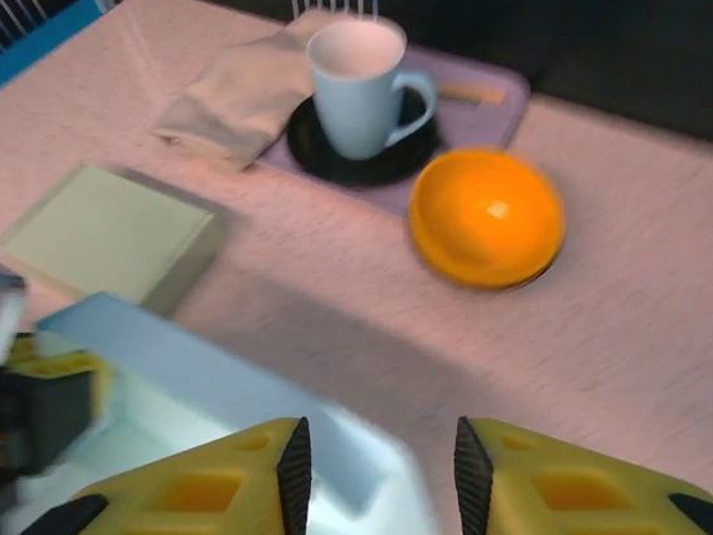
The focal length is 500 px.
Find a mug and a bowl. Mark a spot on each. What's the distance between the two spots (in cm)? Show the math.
Mug: at (355, 55), depth ≈ 44.3 cm
Bowl: at (485, 213), depth ≈ 39.9 cm
Difference across the image ≈ 17.8 cm
Depth difference = 44.3 - 39.9 = 4.4 cm
Distance = √(difference across the image² + depth difference²) = √(17.8² + 4.4²) = 18.3 cm
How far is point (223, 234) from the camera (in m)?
0.455
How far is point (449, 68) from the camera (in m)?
0.549
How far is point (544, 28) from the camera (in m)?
0.480
